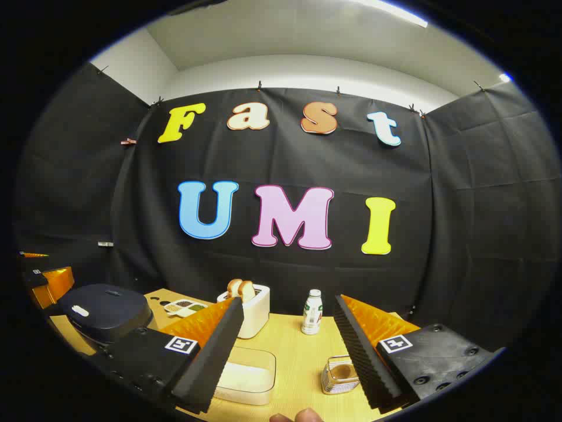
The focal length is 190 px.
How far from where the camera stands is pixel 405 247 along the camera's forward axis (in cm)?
79.3

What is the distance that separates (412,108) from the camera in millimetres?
945

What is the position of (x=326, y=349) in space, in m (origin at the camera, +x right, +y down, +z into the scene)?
(0.137, 0.490, 0.420)

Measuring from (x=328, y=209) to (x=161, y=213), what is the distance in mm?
837

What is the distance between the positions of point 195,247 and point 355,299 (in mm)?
827

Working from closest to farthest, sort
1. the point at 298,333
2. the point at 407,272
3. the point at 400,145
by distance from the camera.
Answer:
the point at 298,333 < the point at 407,272 < the point at 400,145

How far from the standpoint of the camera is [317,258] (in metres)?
0.811

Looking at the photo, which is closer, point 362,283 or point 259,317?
point 259,317

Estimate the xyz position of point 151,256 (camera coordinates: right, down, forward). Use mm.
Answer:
(-692, 267, 802)

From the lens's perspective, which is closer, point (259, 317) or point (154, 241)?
point (259, 317)

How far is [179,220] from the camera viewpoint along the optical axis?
837 mm

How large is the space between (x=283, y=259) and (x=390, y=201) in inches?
24.40

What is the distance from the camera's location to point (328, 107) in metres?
0.934

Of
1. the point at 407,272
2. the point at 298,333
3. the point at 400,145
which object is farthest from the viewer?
the point at 400,145

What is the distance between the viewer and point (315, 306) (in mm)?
530

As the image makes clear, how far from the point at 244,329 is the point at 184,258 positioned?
524mm

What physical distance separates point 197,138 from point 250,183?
1.474ft

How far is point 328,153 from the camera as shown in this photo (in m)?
0.888

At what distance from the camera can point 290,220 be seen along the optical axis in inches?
33.24

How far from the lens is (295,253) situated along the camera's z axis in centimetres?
81.9

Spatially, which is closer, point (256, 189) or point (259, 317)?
point (259, 317)

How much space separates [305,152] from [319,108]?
366 mm

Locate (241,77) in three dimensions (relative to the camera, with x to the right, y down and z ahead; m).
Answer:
(-0.296, -1.076, 0.994)
